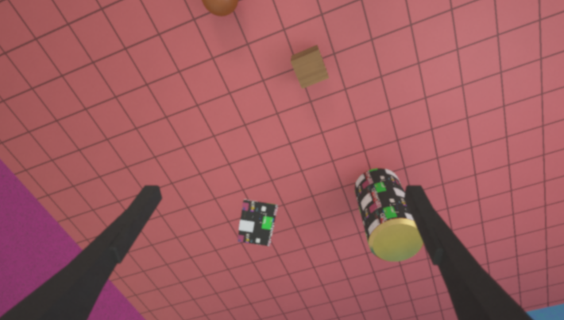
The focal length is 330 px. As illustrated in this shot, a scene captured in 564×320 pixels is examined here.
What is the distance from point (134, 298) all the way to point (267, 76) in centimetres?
49.0

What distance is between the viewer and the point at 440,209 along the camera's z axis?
0.500 m

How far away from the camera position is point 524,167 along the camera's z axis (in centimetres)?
45.8

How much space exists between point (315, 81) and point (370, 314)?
0.471m

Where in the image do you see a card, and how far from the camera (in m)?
(256,222), 0.527 m

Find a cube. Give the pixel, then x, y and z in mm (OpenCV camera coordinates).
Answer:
(309, 67), at (32, -106, 374)

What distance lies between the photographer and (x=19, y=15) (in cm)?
39.8

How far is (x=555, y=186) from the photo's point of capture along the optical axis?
470 mm

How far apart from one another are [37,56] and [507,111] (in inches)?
23.62

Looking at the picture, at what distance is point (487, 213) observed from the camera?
49.9 centimetres

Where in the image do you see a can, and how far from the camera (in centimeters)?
(386,216), 37.5 centimeters

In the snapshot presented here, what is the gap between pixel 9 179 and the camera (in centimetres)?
167.8

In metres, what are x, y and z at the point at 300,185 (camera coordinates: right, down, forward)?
(0.029, 0.038, 0.492)

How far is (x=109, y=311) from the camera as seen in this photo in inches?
83.74

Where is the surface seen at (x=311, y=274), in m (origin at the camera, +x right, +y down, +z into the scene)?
(0.053, 0.199, 0.578)

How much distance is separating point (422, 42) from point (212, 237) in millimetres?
420

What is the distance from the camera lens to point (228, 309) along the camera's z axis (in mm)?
631
